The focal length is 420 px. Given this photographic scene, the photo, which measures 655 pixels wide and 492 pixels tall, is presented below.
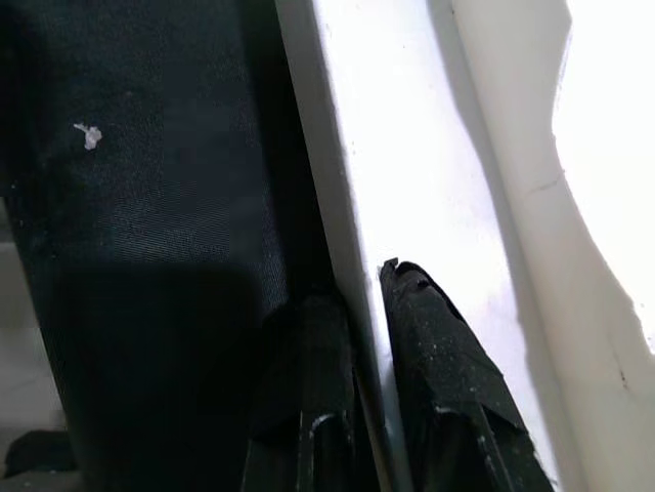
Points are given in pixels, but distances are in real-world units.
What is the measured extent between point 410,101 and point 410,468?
9.8cm

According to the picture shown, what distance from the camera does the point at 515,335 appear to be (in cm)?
11.8

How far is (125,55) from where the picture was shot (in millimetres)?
107

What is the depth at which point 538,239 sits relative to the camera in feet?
0.40

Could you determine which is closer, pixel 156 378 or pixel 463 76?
pixel 156 378

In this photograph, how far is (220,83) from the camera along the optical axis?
4.42 inches

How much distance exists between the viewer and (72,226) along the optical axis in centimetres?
9.7

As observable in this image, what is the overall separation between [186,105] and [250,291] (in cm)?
5.2

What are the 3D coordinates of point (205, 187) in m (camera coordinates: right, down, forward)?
(-0.031, -0.014, 0.106)

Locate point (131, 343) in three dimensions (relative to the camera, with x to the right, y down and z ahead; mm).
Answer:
(-45, 24, 95)

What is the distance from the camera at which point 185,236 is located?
0.10m

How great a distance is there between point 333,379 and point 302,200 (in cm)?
5.7

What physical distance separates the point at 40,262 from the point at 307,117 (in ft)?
0.23

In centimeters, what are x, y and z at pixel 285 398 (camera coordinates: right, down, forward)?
(-0.7, 2.4, 6.4)

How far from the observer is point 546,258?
0.392ft

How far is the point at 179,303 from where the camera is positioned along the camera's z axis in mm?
99

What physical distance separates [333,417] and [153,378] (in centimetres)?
5.3

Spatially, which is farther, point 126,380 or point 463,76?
point 463,76

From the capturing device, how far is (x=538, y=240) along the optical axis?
0.396 feet

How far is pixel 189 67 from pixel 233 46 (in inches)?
0.55
